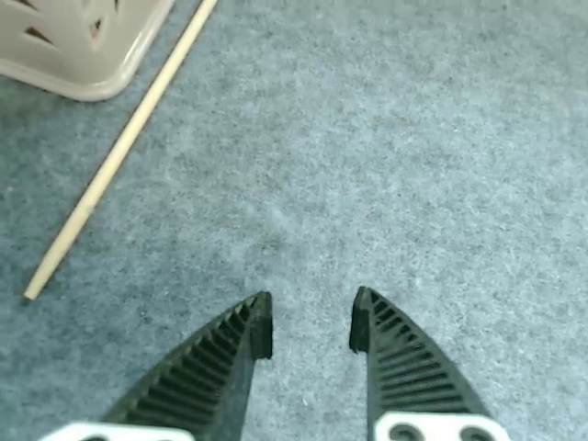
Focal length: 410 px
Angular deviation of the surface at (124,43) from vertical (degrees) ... 5
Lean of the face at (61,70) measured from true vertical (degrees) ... 3
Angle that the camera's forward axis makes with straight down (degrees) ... 23
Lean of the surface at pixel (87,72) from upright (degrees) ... 3
